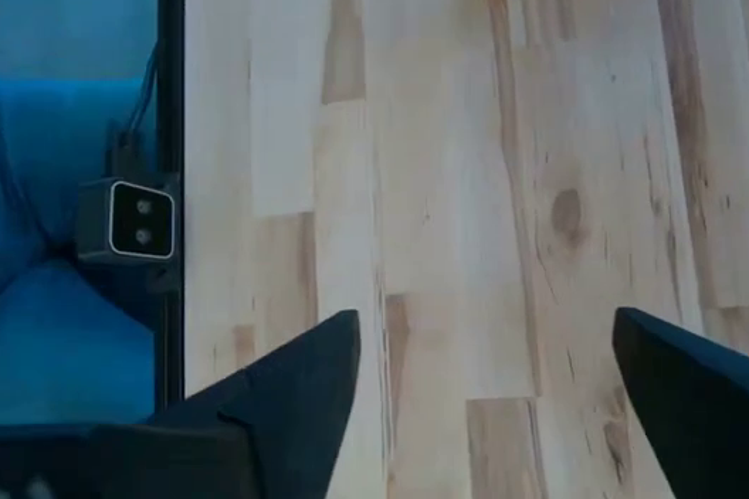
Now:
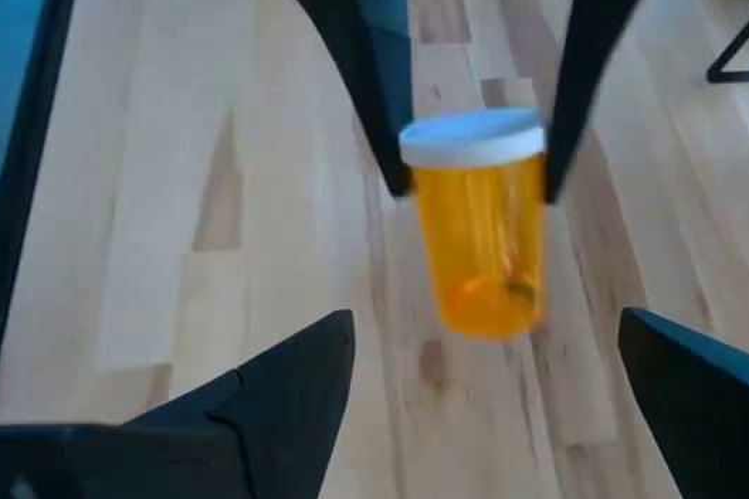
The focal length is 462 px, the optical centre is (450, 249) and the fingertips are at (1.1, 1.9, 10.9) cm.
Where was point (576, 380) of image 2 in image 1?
[741, 236]
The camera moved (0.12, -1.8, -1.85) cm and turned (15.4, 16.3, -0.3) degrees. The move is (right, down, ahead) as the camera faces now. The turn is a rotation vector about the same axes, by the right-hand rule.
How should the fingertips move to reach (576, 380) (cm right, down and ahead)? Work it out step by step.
In image 1: (741, 236)
Lens distortion: small
Without the rotation = (741, 236) rotated by (-15.4, -16.3, 0.3) degrees = (586, 358)
Parallax in y = 358 - 380 = -22 px
Pixels from centre = 358 - 249 = 109 px
Depth = (focal length × move down - pixels from centre × move ahead) / parallax = (462 × (-1.8) - 109 × (-1.85)) / (-22) = (-831.6 - (-201.65)) / (-22) = -629.95 / (-22) = 28.6 cm
Right of the camera = (x - centre x) × depth / focal length = (576 - 450) × 28.6 / 462 = 7.8 cm
Down from the camera = (y - centre y) × depth / focal length = (380 - 249) × 28.6 / 462 = 8.1 cm
From the fingertips = (right, down, depth) - fingertips = (7.8, 8.1, 28.6) - (1.1, 1.9, 10.9) = (6.7, 6.2, 17.7) cm
Between the fingers? no
